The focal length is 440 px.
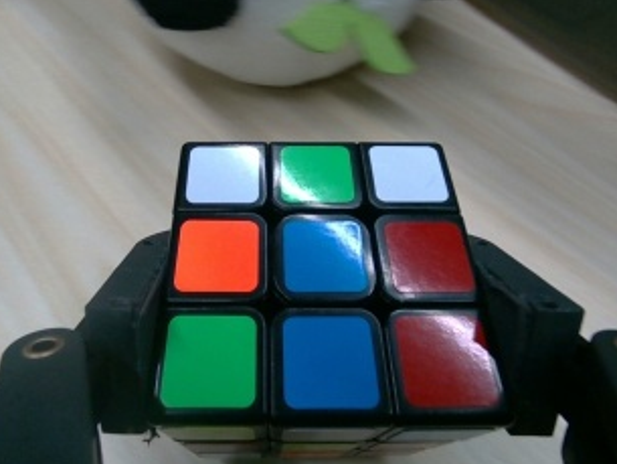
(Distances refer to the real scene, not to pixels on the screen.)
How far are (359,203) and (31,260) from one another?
0.13 m

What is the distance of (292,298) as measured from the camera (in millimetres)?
69

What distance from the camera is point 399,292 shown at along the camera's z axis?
71 mm

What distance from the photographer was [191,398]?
6.1 centimetres

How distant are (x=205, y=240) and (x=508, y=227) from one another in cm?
13.1

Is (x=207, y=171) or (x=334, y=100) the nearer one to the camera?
(x=207, y=171)

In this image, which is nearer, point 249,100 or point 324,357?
point 324,357

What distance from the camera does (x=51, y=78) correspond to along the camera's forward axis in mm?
201

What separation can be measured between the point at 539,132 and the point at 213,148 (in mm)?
161

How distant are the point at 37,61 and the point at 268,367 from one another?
0.22m

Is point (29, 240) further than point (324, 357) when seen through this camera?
Yes

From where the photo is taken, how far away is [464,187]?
177mm

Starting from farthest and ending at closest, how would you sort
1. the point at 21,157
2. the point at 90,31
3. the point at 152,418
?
the point at 90,31 → the point at 21,157 → the point at 152,418

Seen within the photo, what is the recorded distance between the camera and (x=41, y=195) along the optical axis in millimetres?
165

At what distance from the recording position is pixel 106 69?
8.09 inches

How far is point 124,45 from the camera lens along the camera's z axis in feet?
0.71

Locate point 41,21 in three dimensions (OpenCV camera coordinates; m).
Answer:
(-0.145, -0.114, 0.225)

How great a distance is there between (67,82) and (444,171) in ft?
0.63

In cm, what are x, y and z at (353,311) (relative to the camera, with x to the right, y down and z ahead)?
(0.7, 1.2, 6.9)

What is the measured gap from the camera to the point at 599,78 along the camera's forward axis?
0.698 feet

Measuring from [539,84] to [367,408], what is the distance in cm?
20.0

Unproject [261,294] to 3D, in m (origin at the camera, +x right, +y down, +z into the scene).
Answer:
(-0.007, 0.010, 0.069)

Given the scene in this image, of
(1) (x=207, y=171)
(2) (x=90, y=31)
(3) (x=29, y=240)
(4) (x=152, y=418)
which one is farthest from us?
(2) (x=90, y=31)
